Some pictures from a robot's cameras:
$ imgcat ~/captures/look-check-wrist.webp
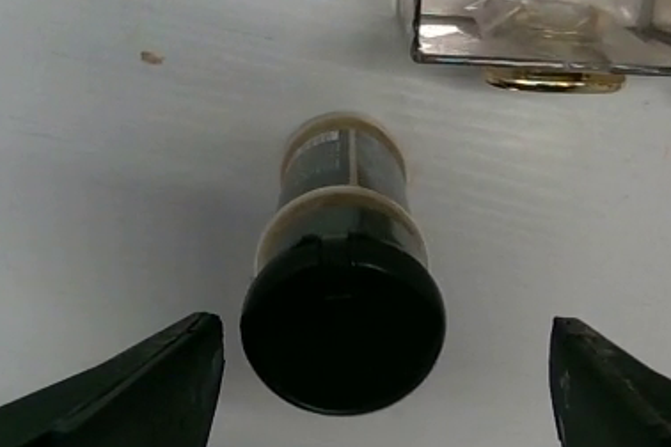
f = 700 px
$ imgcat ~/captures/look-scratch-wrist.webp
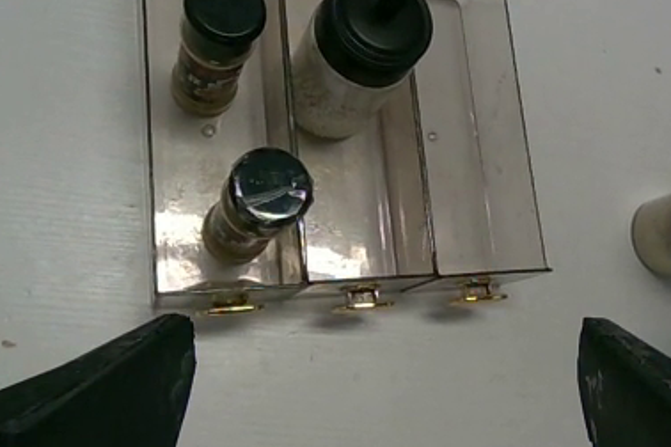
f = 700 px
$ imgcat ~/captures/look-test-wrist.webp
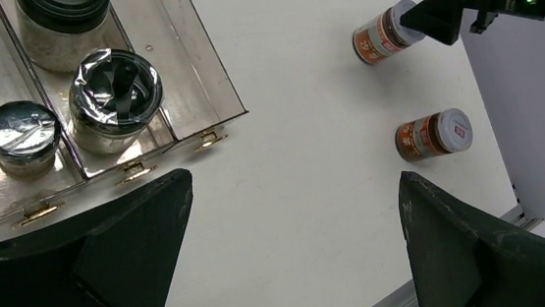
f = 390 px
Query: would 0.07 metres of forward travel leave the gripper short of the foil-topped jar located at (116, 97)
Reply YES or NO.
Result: YES
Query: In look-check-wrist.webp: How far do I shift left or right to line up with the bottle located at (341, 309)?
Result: Left by 0.007 metres
